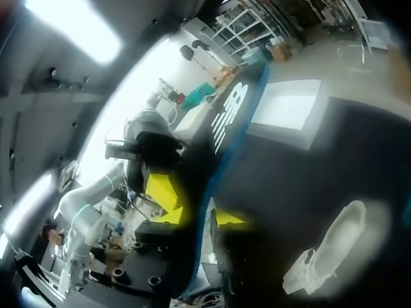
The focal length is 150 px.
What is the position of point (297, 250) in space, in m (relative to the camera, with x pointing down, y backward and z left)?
(0.253, -0.264, -0.248)

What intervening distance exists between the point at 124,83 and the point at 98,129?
62.23 inches

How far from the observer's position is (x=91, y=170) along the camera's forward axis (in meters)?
3.663

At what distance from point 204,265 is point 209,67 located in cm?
492.6

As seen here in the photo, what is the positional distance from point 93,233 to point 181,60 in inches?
184.37

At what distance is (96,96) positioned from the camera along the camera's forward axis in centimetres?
307.9

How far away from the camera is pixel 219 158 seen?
0.084 m

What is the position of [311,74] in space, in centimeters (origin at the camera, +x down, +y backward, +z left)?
(-126.9, -160.8, -169.8)

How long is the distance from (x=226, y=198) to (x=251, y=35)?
387.4cm

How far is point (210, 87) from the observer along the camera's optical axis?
68.99 inches

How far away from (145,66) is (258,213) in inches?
178.50

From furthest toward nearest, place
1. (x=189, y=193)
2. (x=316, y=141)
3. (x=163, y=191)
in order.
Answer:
(x=316, y=141), (x=163, y=191), (x=189, y=193)

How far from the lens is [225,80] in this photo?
177.61 inches

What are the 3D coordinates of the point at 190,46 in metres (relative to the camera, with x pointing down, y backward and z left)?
(-3.466, -3.726, 0.455)

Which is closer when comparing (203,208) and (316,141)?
(203,208)

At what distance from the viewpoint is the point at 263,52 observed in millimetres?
2812

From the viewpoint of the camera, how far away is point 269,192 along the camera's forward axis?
45.7 centimetres

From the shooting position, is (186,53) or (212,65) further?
(212,65)

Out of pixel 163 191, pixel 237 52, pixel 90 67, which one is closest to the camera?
pixel 163 191

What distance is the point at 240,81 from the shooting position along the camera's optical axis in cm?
10.0

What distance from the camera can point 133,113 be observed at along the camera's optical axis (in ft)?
0.877

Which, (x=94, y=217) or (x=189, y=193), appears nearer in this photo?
(x=189, y=193)

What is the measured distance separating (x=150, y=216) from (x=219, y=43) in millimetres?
5520
